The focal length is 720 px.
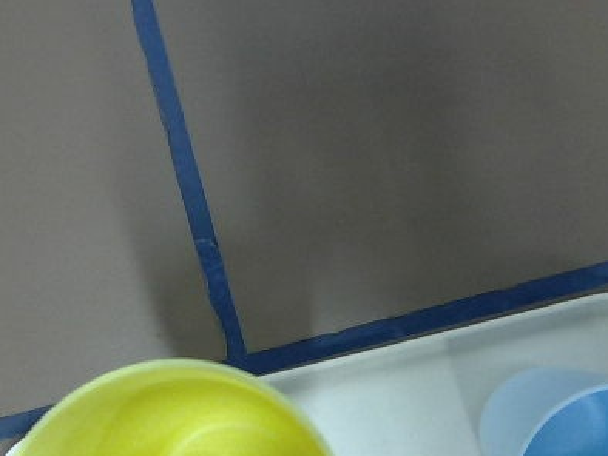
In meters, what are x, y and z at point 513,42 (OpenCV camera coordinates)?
(0.089, -0.079, 0.312)

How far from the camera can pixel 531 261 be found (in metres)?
0.311

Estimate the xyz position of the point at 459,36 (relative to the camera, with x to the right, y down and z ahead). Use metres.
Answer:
(0.066, -0.081, 0.312)

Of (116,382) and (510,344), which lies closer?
(116,382)

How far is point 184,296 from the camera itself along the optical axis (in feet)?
1.008

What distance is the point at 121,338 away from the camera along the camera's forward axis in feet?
1.006

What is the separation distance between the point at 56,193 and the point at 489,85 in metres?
0.191

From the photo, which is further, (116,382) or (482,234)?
(482,234)

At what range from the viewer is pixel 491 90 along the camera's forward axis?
312 mm

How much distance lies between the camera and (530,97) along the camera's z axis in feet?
1.023

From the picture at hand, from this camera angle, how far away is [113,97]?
0.308 metres

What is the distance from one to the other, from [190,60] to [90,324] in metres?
0.121

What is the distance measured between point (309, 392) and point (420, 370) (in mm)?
49

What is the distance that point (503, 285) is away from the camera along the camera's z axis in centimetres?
31.0

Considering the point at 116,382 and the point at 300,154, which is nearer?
the point at 116,382

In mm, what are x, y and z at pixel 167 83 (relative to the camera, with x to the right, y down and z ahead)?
(-58, -62, 309)

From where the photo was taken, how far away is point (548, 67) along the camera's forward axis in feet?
1.024

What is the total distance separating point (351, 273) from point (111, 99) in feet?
0.416

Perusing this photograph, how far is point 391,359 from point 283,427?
0.355 ft

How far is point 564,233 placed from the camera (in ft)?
1.021

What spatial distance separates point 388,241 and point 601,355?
0.103 metres
